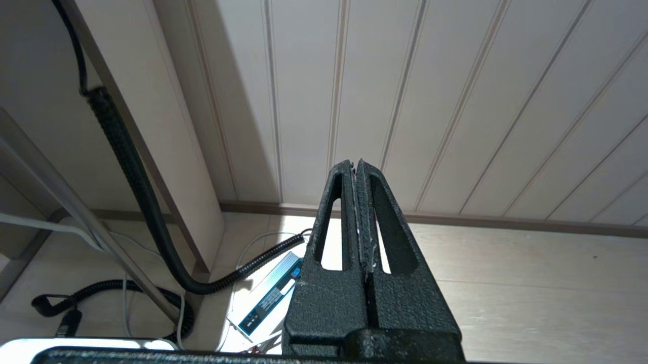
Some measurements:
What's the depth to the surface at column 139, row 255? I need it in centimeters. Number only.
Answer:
84.8
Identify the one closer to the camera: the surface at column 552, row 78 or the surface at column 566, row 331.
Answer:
surface at column 552, row 78
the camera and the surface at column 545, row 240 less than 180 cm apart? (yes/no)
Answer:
Yes
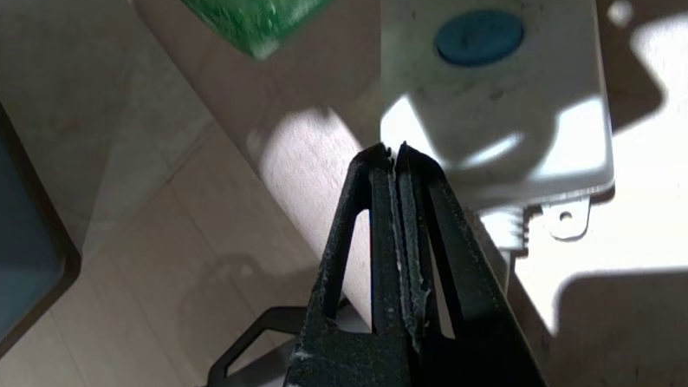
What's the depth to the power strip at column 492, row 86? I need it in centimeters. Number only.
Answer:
14.4
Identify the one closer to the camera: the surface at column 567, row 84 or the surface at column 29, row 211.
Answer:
surface at column 567, row 84
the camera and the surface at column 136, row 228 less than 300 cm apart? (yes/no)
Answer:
Yes
